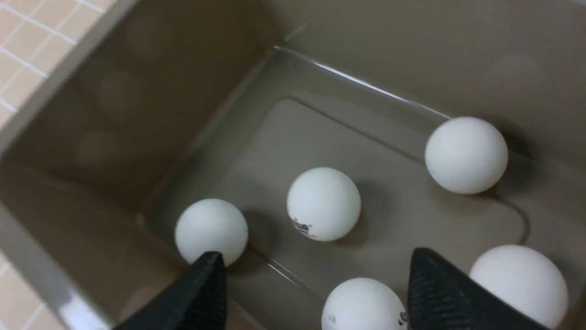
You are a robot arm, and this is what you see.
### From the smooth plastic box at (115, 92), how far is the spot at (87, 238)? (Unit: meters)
0.085 meters

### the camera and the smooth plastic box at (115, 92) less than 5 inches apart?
no

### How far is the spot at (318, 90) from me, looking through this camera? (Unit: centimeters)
28.7 centimeters

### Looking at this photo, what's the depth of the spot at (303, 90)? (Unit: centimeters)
29.0 centimeters

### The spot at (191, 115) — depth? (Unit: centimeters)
28.4 centimeters

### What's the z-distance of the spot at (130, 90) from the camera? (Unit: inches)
9.7 inches

